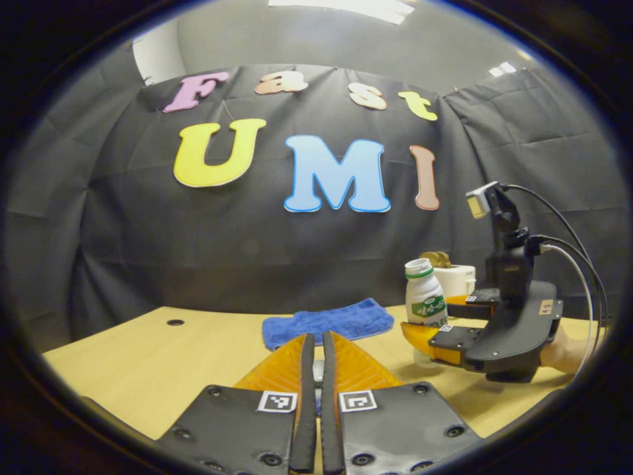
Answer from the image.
So which is further, pixel (267, 344) or pixel (273, 318)?
(A) pixel (267, 344)
(B) pixel (273, 318)
Answer: B
Is pixel (144, 247) less than 300 mm from the camera?
(A) No
(B) Yes
Answer: A
In this image, is pixel (292, 103) over 520 mm away from the camera?
(A) Yes
(B) No
Answer: A
